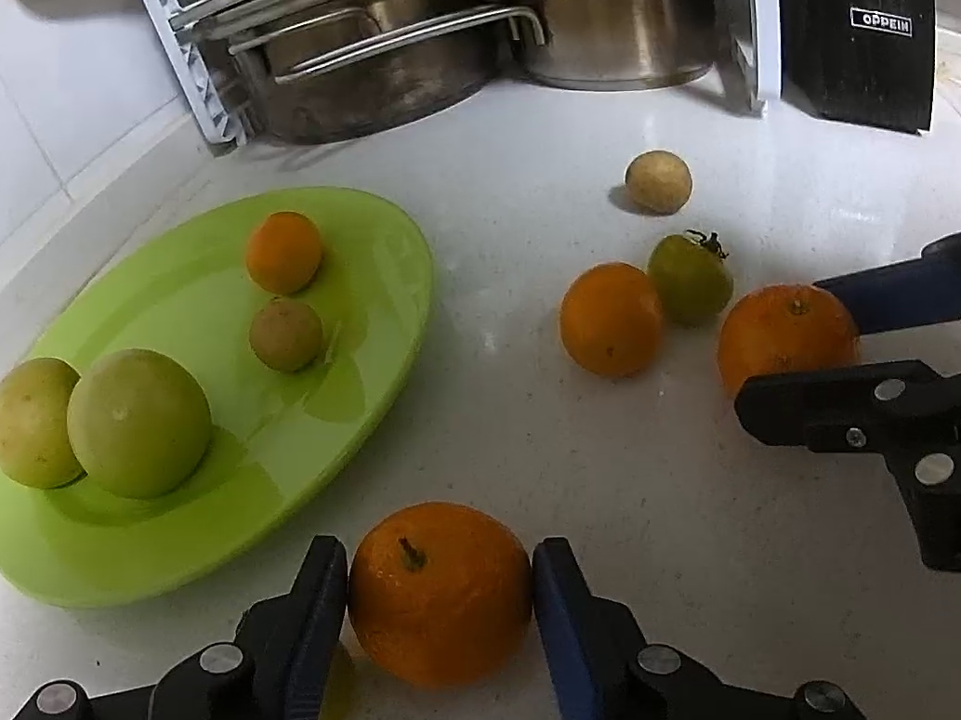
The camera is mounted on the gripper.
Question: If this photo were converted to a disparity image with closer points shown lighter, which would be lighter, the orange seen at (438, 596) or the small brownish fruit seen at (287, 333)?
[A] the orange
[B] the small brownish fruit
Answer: A

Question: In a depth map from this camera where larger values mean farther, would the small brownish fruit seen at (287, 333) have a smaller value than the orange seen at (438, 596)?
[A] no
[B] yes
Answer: A

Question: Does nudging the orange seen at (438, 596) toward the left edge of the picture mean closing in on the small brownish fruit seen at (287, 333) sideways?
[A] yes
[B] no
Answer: A

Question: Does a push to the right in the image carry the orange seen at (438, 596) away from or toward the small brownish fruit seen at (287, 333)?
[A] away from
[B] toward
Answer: A

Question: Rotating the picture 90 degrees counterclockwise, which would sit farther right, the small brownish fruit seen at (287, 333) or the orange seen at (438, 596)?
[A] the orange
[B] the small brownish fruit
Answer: A

